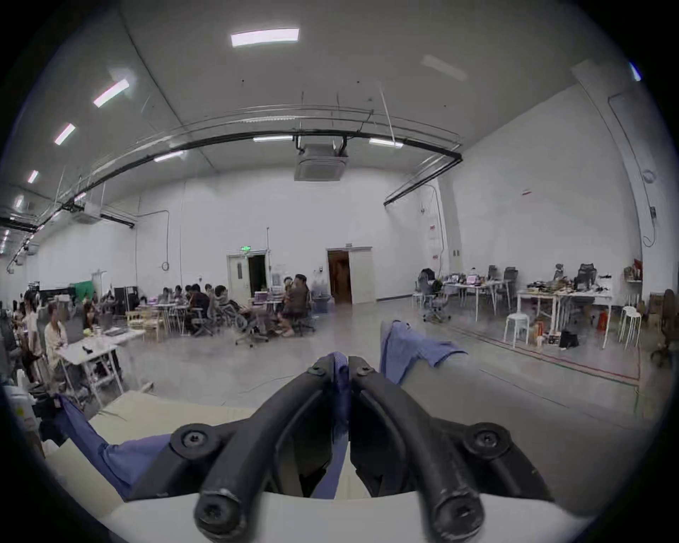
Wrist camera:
Input: From this vantage point, how far off is the point at (403,103)?
[A] 5.20 m
[B] 2.56 m
[C] 3.65 m
Output: [C]
Input: Let me know the depth of the point at (273,224).
[A] 4.75 m
[B] 6.71 m
[C] 9.48 m
[D] 13.39 m
Output: [B]
Input: What distance separates the point at (288,346) from the camera?
[A] 24.99 m
[B] 12.85 m
[C] 6.60 m
[D] 3.40 m
Output: [D]
Input: The point at (229,370) is less than 5 m from camera, true?
[A] Yes
[B] No
Output: [A]
Input: Which is nearer to the camera, would you say: the point at (293,321) or the point at (437,379)?
[A] the point at (293,321)
[B] the point at (437,379)
Output: [B]
Input: How far away does the point at (334,175) sit from the point where this was shot?
[A] 0.90 m
[B] 0.43 m
[C] 3.91 m
[D] 1.87 m
Output: [C]
